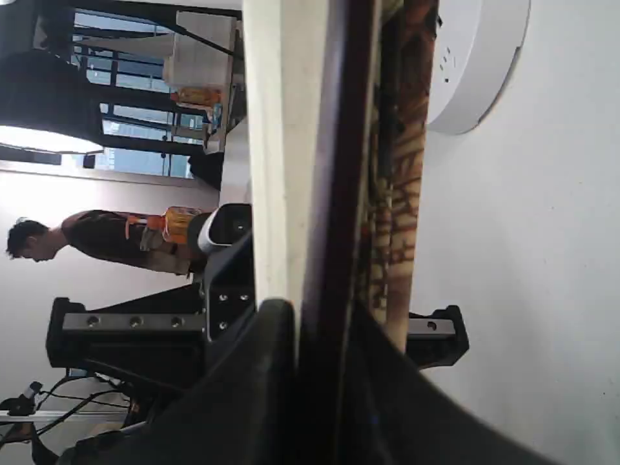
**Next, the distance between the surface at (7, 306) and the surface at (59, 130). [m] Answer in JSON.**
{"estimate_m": 1.02}

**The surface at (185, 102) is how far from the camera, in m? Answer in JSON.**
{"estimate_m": 2.85}

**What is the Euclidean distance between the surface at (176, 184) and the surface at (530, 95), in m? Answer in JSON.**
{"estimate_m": 3.54}

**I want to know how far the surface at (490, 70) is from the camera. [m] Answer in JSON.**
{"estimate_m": 0.36}

